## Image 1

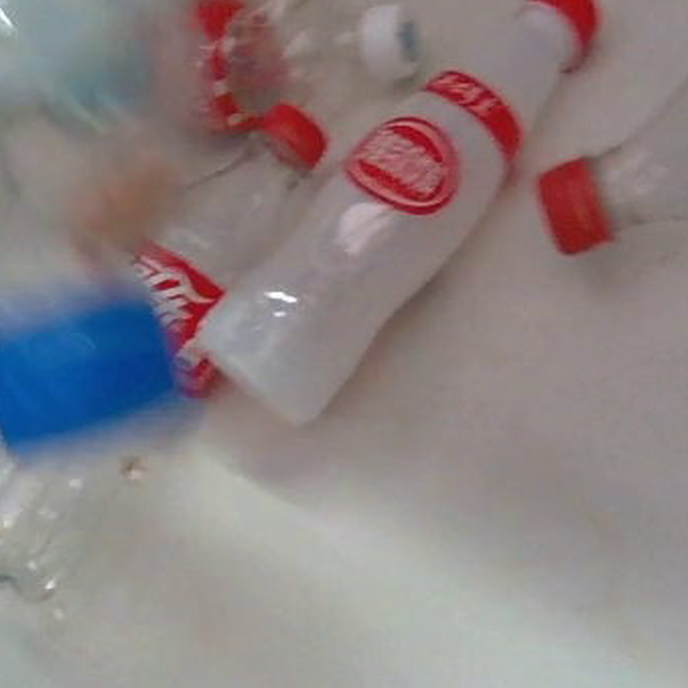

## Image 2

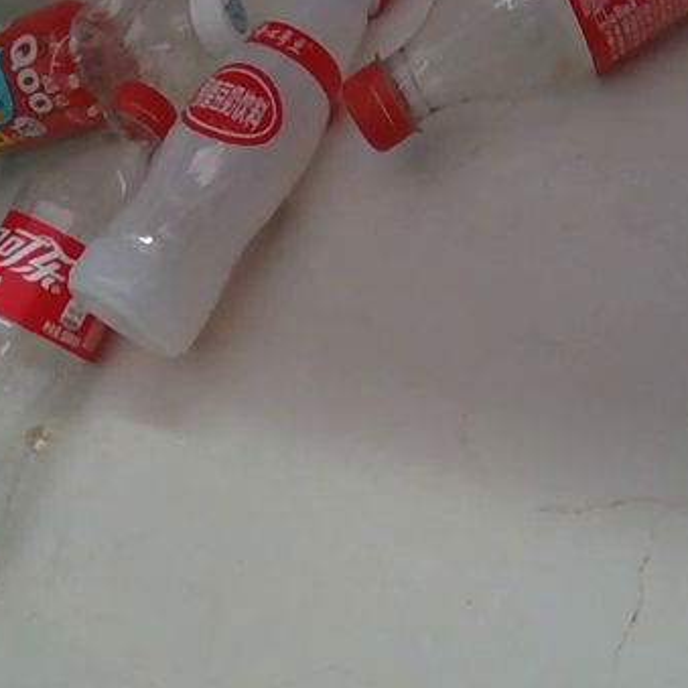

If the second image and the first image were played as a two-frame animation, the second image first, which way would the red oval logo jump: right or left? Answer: Right
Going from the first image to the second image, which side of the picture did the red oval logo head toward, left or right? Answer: Left
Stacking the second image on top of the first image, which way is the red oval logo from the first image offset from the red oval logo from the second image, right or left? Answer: Right
